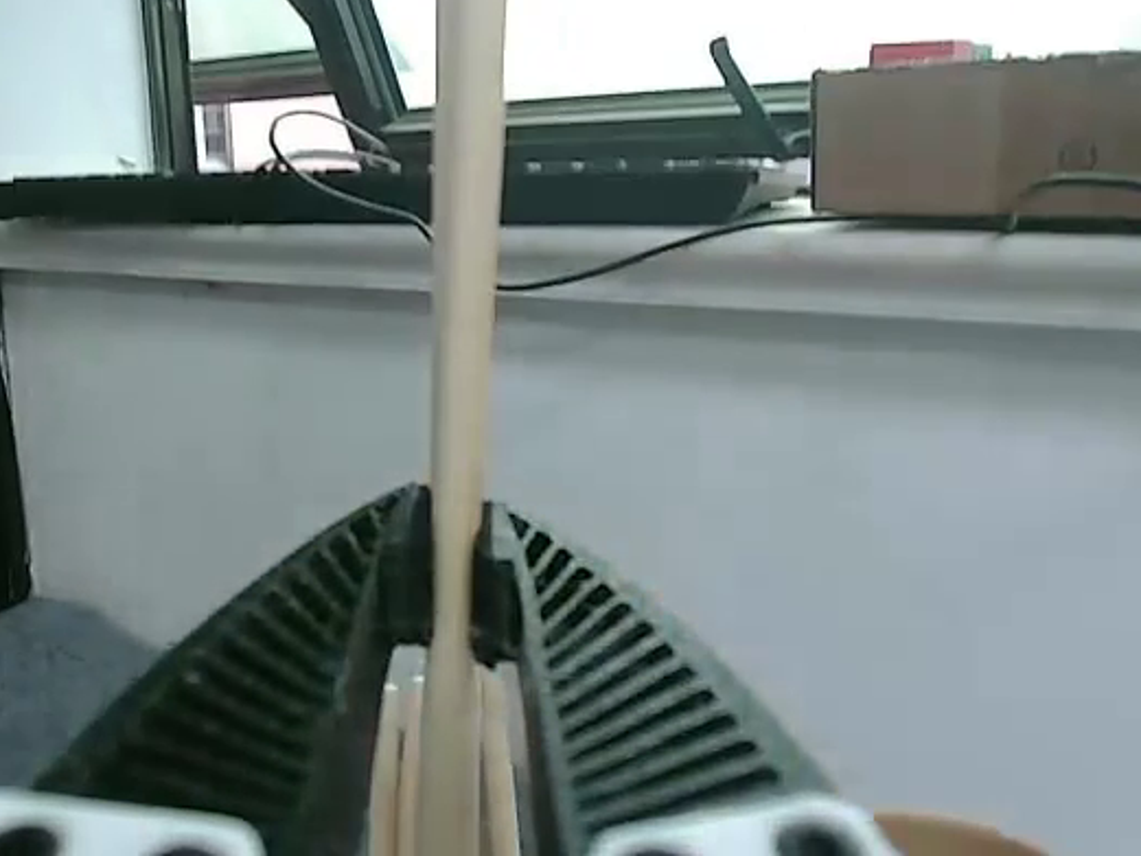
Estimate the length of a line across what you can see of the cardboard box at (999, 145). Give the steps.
Physical size ≈ 4.8 cm
Opposite edges: (999, 62), (999, 217)
Size in the image = 217 - 62 = 155 px
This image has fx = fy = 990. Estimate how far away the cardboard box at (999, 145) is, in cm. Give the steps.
Distance = focal length × physical size / size in the image = 990 × 4.8 / 155 = 30.7 cm
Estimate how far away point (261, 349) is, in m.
0.54
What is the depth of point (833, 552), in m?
0.40
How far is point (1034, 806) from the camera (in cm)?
37.2
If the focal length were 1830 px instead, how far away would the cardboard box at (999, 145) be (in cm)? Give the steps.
Distance = focal length × physical size / size in the image = 1830 × 4.8 / 155 = 56.7 cm
